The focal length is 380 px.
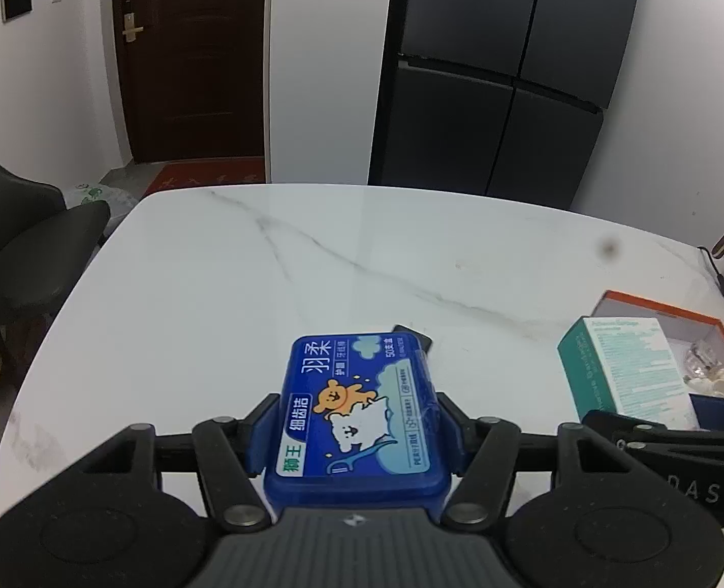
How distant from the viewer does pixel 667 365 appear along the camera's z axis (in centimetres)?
16.0

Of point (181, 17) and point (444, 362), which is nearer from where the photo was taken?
point (444, 362)

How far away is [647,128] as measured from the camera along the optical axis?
94.7 cm

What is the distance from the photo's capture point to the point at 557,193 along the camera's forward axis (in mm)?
1365

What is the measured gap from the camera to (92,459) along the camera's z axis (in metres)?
0.068

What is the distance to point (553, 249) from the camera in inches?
18.28

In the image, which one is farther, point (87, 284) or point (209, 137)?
point (209, 137)

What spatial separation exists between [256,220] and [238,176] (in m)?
1.659

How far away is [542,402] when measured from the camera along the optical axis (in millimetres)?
290

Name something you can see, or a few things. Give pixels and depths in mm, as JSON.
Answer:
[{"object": "blue floss-pick case", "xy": [359, 405], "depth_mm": 128}]

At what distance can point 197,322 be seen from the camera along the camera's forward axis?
12.43 inches

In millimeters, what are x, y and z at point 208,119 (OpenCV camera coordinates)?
(-864, -1005, 1876)

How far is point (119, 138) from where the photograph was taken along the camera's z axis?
5.806 feet

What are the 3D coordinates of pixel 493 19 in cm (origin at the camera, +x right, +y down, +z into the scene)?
(40.8, -86.8, 90.8)

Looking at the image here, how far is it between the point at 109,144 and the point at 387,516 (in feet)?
7.935

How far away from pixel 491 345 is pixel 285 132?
105.5cm

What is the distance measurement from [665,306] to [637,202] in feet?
3.344

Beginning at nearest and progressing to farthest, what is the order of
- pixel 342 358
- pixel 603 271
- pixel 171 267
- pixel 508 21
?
1. pixel 342 358
2. pixel 171 267
3. pixel 603 271
4. pixel 508 21
